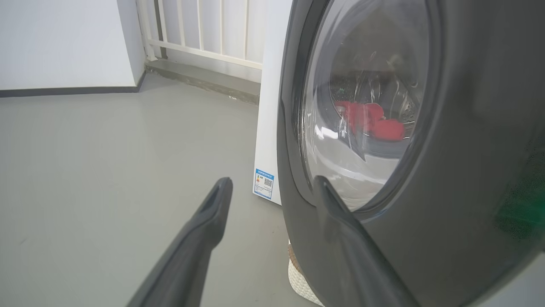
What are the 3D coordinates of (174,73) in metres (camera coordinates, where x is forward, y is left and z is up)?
(1.324, 0.632, 0.493)

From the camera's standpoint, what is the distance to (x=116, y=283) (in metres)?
0.445

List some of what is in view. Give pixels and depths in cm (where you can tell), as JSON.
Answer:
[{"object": "blue label", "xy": [263, 183], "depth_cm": 66.6}, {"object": "white railing", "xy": [200, 30], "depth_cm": 119.4}, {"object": "door", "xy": [447, 178]}]

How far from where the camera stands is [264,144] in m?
0.585

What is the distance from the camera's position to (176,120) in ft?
3.331

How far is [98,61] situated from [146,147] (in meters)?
0.710

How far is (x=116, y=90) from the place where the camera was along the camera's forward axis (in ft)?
3.923

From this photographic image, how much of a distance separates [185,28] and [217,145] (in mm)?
854

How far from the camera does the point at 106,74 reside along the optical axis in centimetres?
114.2

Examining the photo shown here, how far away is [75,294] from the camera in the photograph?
41.2cm

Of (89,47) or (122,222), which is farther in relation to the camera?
(89,47)

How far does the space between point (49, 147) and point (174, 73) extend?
77.7 centimetres

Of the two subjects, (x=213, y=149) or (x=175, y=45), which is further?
(x=175, y=45)

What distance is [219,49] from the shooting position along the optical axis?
1.229m

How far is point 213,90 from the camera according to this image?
1.276m

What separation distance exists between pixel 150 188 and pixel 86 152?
1.166 ft

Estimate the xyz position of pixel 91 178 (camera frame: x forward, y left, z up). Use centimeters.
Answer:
(67.2, 60.7, -9.8)

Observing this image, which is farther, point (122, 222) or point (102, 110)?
point (102, 110)
